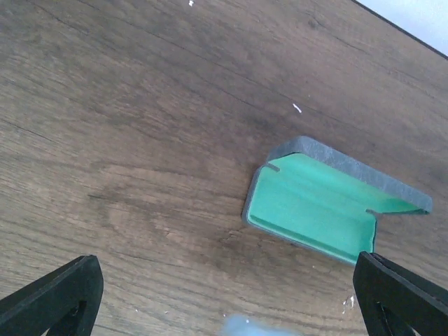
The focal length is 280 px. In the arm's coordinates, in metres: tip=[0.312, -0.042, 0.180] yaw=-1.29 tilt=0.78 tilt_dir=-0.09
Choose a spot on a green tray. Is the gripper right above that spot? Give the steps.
Green tray: at (313, 196)
Going straight down, the gripper lands at: (167, 257)
Gap right in the picture ≈ 0.163 m
Gap up in the picture ≈ 0.063 m
Picture right, in the arm's axes = (cos(yaw), sin(yaw)) = (cos(-1.29), sin(-1.29)) = (0.277, -0.961)
Picture up, in the arm's axes = (-sin(yaw), cos(yaw)) = (0.961, 0.277)
Move = gap right × picture right + gap up × picture up = 0.163 × (0.277, -0.961) + 0.063 × (0.961, 0.277) = (0.106, -0.139) m
Goal = tip + move = (0.312, -0.042) + (0.106, -0.139) = (0.418, -0.181) m
Length of the move = √(0.106² + (-0.139)²) = 0.175 m
Lined up (within 0.02 m)? 0.175 ≥ 0.02, so no
